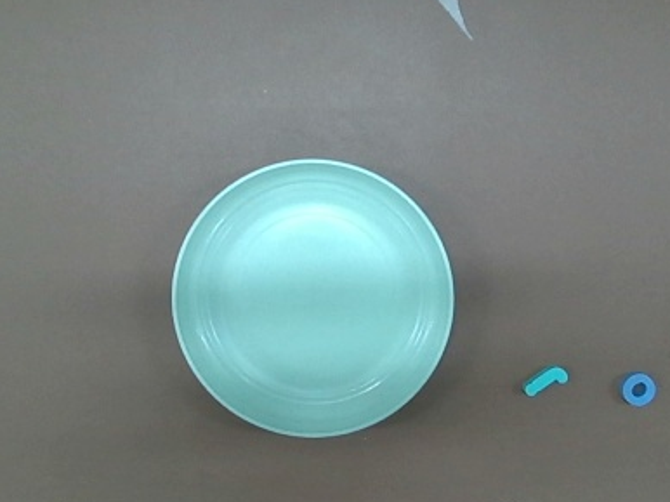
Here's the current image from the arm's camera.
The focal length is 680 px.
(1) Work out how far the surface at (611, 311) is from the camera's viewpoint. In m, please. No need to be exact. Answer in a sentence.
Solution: From the viewpoint of this photo, the surface at (611, 311) is 0.50 m away.
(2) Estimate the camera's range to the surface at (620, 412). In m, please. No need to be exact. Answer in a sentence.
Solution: The image puts the surface at (620, 412) at a depth of 0.51 m.
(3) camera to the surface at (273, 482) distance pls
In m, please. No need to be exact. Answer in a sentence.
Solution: From the lens, the surface at (273, 482) is about 0.51 m away.
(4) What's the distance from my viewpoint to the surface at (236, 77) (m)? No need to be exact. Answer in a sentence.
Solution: Relative to the camera, the surface at (236, 77) sits at a depth of 0.48 m.
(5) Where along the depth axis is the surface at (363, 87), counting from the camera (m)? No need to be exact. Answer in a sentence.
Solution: The distance from the camera to the surface at (363, 87) is 0.48 m.
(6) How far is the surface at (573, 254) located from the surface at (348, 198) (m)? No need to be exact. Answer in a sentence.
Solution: The estimated distance from the surface at (348, 198) to the surface at (573, 254) is 0.17 m.
